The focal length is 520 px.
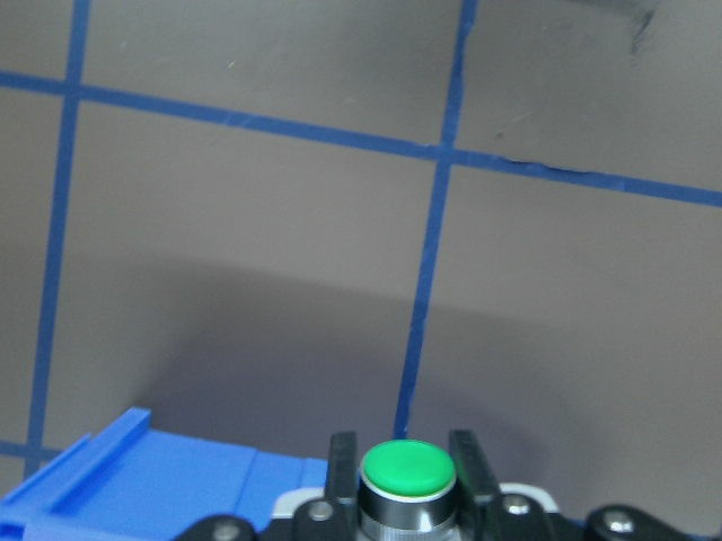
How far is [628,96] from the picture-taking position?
339 mm

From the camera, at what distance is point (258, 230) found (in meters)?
0.34

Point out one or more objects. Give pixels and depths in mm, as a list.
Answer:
- button (408, 471): 142 mm
- blue bin (147, 479): 289 mm

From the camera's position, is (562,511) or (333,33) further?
(562,511)

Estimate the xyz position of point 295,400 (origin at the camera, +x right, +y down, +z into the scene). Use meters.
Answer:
(-0.047, 0.088, 0.349)

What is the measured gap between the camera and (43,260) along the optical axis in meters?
0.34

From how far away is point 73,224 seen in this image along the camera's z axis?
334mm

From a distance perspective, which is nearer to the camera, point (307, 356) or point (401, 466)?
point (401, 466)

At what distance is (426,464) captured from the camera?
0.15 metres

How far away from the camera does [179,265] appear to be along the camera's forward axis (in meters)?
0.34

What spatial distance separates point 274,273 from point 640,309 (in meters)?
0.25

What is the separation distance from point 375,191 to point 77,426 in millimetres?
252

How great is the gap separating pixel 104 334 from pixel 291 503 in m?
0.27

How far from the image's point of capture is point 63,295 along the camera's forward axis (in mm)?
338

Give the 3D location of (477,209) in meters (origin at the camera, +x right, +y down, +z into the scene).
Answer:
(0.073, -0.040, 0.342)

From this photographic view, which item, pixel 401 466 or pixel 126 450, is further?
pixel 126 450

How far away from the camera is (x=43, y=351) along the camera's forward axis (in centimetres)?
34.1
